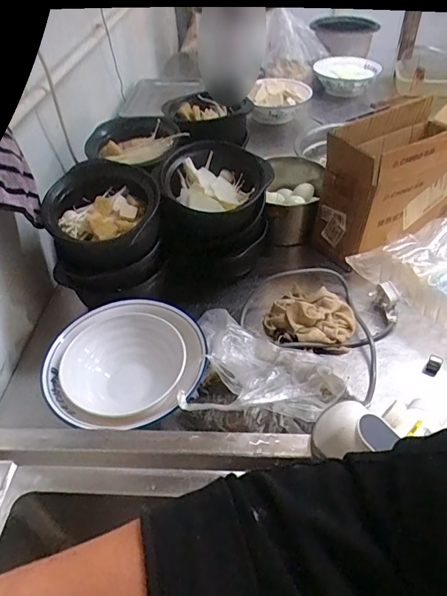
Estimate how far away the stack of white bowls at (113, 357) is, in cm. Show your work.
Edge pixels: (42, 365), (206, 364)
Physical size: about 23.4 cm
Size in pixels = sqrt((206 - 42)^2 + (365 - 364)^2) = 164 px
Focal length: about 440 px
Depth = focal length * physical size / size in pixels = 440 * 23.4 / 164 = 62.8 cm
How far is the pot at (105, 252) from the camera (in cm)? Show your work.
Edge pixels: (41, 216), (159, 216)
Physical size: about 18.4 cm
Size in pixels = 159 - 41 = 118 px
Depth = focal length * physical size / size in pixels = 440 * 18.4 / 118 = 68.6 cm
